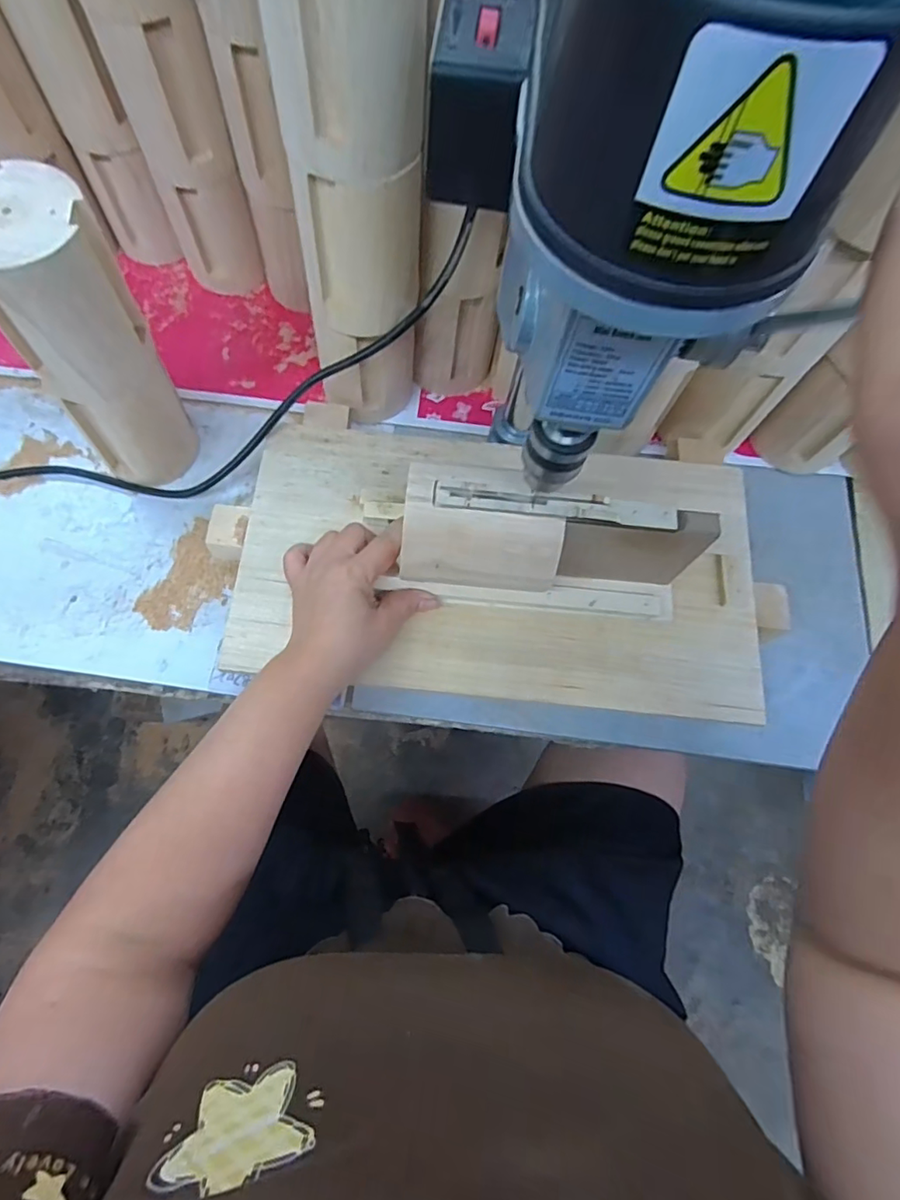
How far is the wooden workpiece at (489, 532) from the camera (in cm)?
35.1
